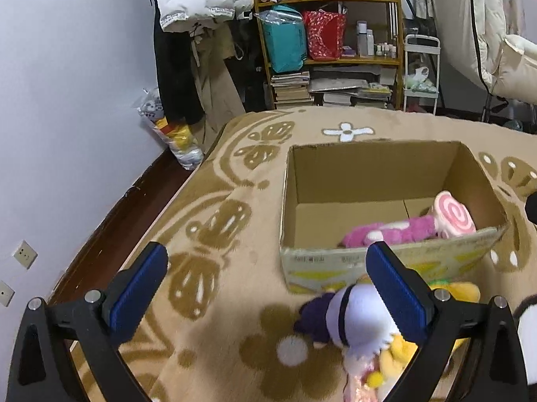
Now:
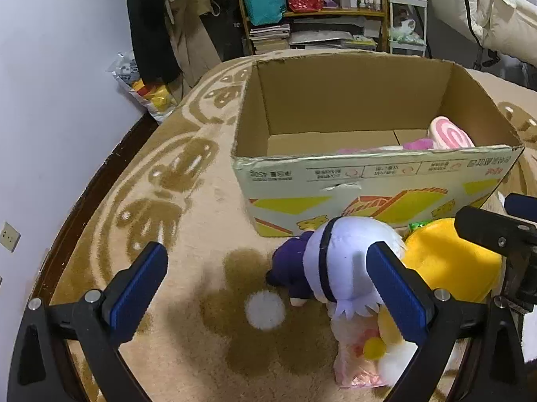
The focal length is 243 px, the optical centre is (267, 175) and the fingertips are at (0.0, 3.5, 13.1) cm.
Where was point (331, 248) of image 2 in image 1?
[348, 309]
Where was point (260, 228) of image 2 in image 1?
[290, 287]
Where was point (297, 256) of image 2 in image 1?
[321, 312]
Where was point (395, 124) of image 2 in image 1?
[405, 194]
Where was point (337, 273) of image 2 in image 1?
[351, 327]
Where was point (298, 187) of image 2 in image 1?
[327, 265]
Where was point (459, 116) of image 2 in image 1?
[461, 189]
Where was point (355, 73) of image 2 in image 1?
[374, 158]
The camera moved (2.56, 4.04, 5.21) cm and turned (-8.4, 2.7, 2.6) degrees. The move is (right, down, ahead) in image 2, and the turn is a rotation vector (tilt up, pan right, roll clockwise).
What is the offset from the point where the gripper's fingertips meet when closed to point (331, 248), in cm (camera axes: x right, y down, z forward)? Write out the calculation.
In image 1: (348, 309)
Lens distortion: too large to triangulate
Depth ≈ 14.6 cm
Right of the camera ≈ 4.1 cm
Down from the camera ≈ 4.7 cm
From the fingertips = (right, down, depth) - fingertips = (4.1, 4.7, 14.6) - (0.0, 3.5, 13.1) = (4.1, 1.2, 1.5) cm
Would the fingertips close on that exact spot? maybe
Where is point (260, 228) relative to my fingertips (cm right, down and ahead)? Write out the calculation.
In image 1: (290, 287)
Lens distortion: too large to triangulate
Depth ≈ 21.3 cm
Right of the camera ≈ -0.6 cm
Down from the camera ≈ 4.8 cm
From the fingertips = (right, down, depth) - fingertips = (-0.6, 4.8, 21.3) - (0.0, 3.5, 13.1) = (-0.6, 1.3, 8.2) cm
Would the fingertips close on that exact spot? no
